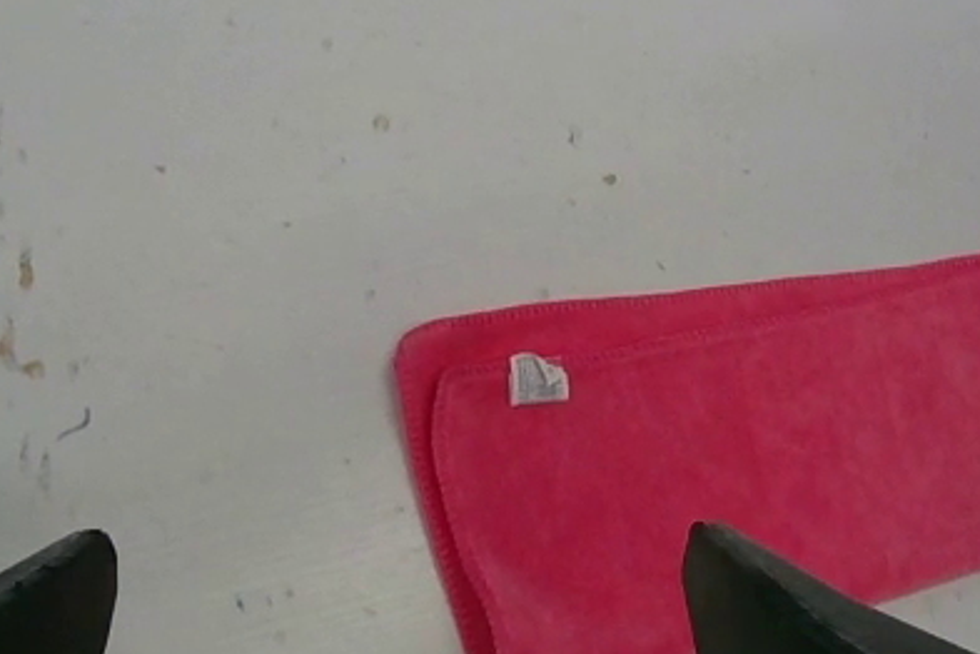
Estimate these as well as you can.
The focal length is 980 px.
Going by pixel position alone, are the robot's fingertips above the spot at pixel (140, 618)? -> yes
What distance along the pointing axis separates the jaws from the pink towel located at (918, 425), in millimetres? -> about 190 mm
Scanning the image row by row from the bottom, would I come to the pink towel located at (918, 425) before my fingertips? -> no
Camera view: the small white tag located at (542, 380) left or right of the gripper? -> right
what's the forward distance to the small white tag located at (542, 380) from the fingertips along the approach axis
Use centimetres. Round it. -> about 19 cm
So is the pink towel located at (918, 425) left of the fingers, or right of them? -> right
